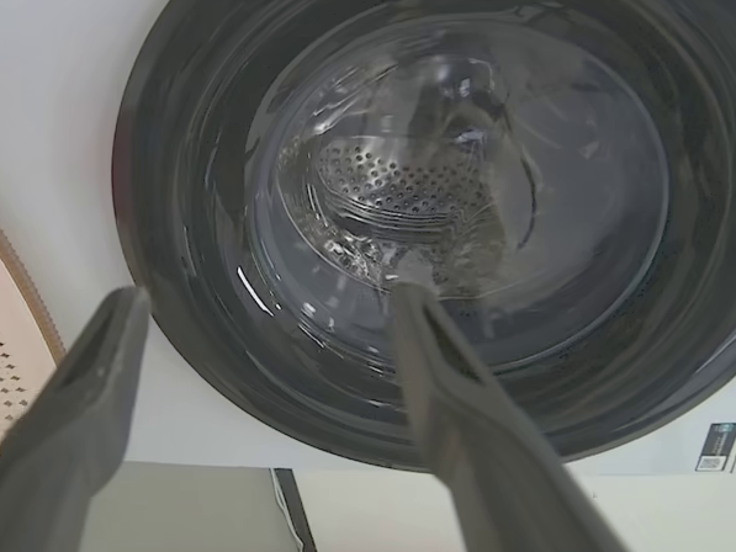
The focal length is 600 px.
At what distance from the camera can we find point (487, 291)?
562mm

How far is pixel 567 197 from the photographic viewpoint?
1.611 ft

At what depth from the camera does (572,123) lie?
45.2 cm

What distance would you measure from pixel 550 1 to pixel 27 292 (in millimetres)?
438

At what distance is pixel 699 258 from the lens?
47.5 centimetres

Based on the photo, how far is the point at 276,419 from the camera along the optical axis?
0.584 metres

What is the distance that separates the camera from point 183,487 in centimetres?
102.6

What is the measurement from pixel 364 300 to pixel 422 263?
6.5 cm

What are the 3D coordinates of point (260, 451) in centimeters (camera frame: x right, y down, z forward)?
(-12.1, 19.8, 67.4)

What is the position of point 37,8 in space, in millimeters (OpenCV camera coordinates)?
(-237, -194, 397)

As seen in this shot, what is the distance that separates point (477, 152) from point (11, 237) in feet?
1.364

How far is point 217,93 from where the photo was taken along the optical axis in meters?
0.412

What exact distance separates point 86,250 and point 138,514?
1.755 ft

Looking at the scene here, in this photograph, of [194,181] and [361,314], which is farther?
[361,314]

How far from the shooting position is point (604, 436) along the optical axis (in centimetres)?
55.4

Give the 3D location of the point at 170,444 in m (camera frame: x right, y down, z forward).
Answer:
(-0.230, 0.197, 0.685)

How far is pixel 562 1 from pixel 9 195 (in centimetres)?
45.7

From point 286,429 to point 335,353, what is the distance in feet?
0.295

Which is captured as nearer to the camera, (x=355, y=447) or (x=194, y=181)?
(x=194, y=181)

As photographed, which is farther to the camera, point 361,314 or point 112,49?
point 361,314

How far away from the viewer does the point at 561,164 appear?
47.6cm
